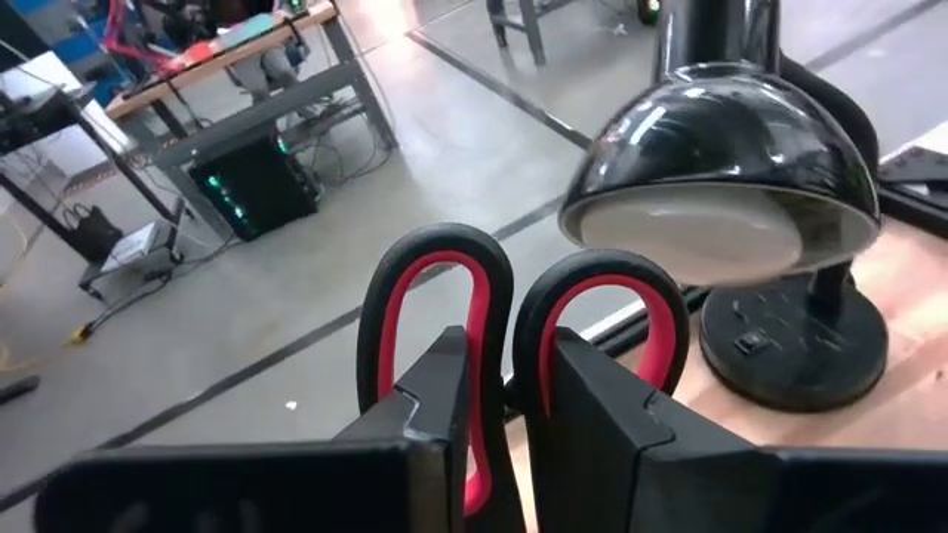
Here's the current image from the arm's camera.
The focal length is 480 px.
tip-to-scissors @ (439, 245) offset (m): left by 0.018 / up by 0.027 / back by 0.004
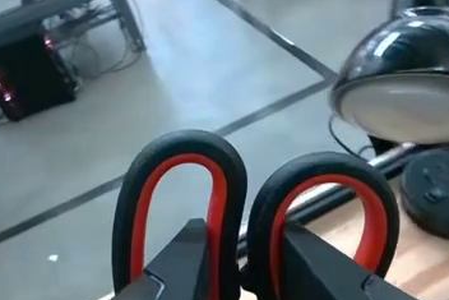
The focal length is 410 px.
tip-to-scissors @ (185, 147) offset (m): left by 0.017 / up by 0.028 / back by 0.004
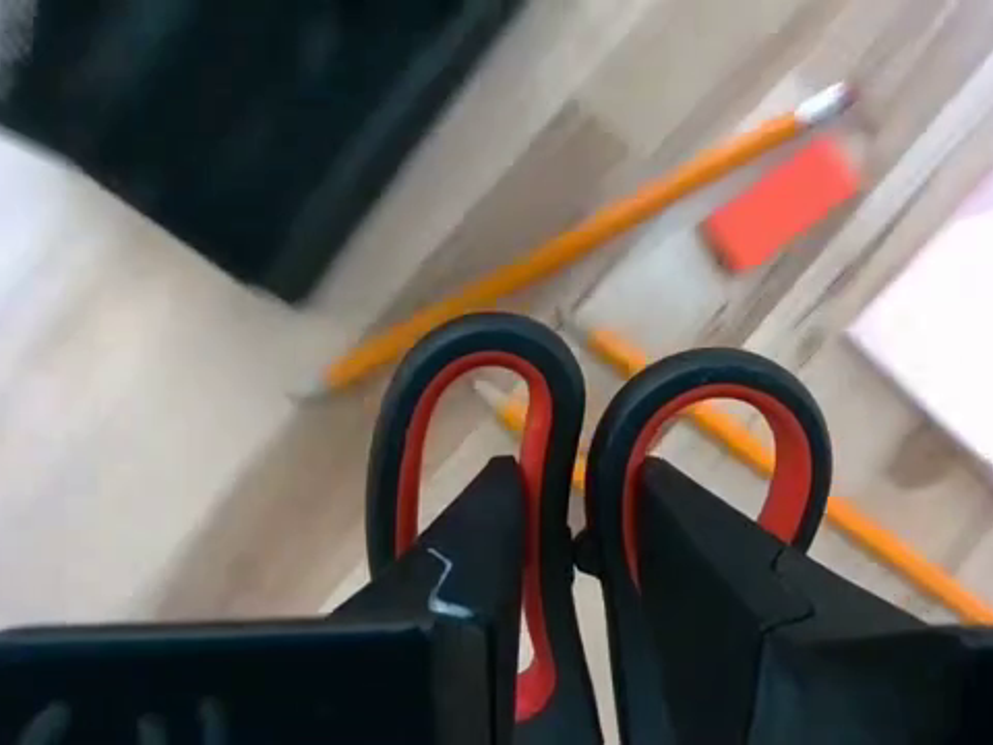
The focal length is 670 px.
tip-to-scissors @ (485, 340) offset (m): left by 0.017 / up by 0.027 / back by 0.004
